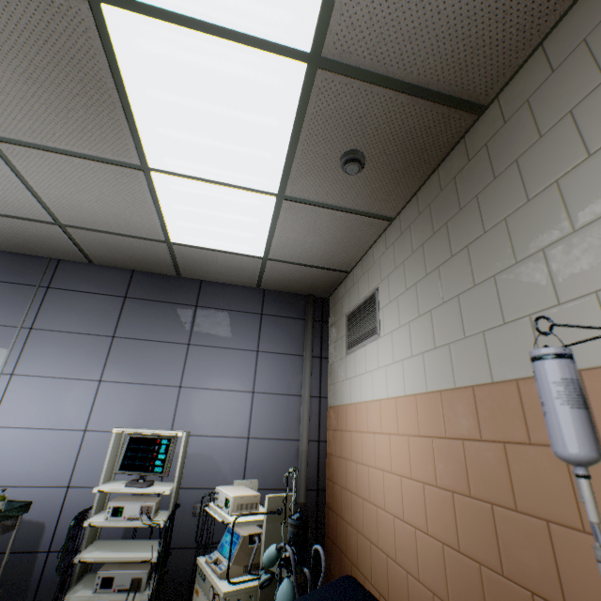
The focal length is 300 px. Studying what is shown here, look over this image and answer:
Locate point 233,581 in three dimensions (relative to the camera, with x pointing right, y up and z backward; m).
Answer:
(-0.40, -1.66, -1.78)

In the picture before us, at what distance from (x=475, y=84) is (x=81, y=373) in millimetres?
4092

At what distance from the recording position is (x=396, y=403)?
2.16 m

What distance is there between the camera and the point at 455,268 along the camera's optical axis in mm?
1751

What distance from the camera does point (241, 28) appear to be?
1388 mm

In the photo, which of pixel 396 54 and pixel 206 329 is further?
pixel 206 329

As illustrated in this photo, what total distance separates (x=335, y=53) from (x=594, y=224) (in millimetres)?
1336

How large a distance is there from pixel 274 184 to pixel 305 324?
6.82 ft

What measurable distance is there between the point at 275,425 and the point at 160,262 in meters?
2.32

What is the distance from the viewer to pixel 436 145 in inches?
74.4

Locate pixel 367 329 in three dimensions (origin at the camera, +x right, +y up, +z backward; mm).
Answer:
(628, -268, -2812)

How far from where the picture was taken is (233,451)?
3252 mm

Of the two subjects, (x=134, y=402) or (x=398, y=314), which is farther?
(x=134, y=402)

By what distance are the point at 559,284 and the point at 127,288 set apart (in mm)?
3953

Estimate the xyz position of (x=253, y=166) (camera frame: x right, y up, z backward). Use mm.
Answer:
(-336, 948, -2129)

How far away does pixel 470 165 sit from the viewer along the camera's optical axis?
5.73 ft

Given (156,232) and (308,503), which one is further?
(308,503)

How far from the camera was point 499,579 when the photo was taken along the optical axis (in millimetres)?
1234

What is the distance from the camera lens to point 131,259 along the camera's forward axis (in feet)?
11.5

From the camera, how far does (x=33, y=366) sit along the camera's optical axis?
312 cm

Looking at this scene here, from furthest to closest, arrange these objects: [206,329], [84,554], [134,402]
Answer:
[206,329] > [134,402] > [84,554]

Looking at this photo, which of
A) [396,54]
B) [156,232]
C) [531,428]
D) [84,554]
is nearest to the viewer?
[531,428]

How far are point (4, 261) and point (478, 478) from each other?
484 cm
